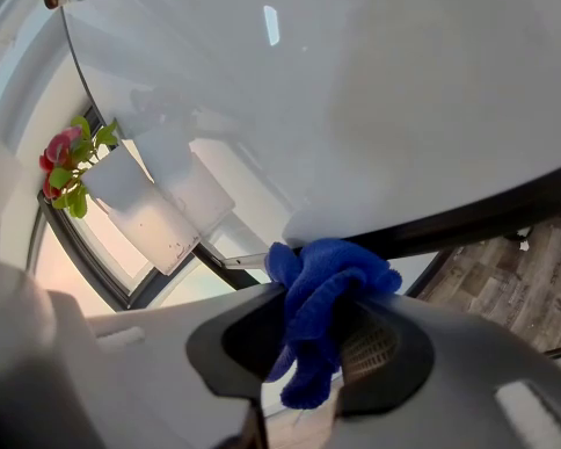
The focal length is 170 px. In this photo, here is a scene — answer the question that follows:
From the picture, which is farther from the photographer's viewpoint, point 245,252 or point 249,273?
point 249,273

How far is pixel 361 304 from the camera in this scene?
7.3cm

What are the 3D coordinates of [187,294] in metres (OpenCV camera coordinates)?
(-0.447, 0.336, 0.810)

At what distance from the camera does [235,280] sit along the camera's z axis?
0.33 metres

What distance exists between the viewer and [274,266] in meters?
0.11

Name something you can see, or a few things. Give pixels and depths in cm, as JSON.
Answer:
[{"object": "cloth", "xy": [323, 306], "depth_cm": 8.8}]

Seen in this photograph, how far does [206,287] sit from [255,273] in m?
0.59

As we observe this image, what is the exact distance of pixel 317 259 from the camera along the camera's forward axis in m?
0.09

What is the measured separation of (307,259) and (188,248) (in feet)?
0.55

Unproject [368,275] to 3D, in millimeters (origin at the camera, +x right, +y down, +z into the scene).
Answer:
(46, 29, 87)

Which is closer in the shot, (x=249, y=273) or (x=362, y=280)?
(x=362, y=280)

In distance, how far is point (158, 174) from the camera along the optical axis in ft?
0.60

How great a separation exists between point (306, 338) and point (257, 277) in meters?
0.26

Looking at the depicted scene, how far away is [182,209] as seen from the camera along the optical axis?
7.85 inches

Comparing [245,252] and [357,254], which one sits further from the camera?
[245,252]

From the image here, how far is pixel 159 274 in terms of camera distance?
2.581 ft

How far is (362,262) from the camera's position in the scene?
0.09 meters

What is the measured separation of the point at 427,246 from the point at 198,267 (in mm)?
856
